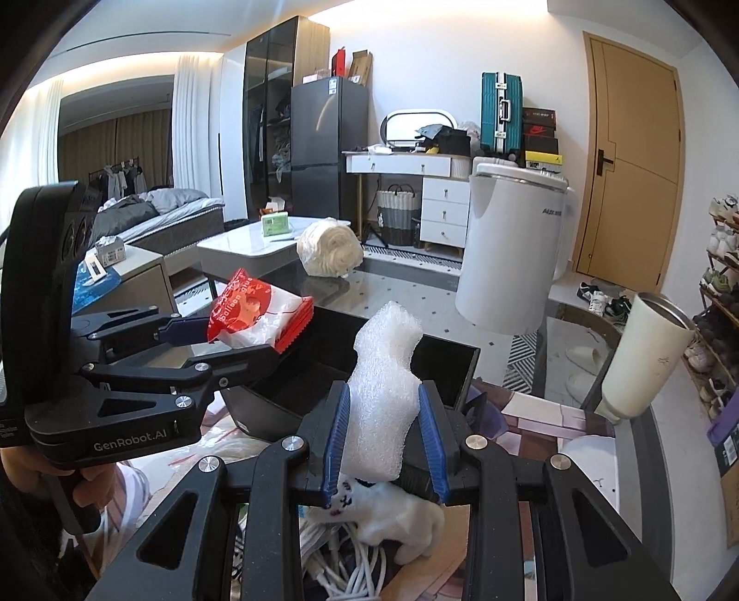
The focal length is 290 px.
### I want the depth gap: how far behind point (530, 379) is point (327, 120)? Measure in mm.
1512 mm

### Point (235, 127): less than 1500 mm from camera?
No

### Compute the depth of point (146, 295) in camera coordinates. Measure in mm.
533 mm

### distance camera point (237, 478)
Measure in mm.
63 mm

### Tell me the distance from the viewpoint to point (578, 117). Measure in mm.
1319 mm

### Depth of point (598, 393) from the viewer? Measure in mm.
261 mm

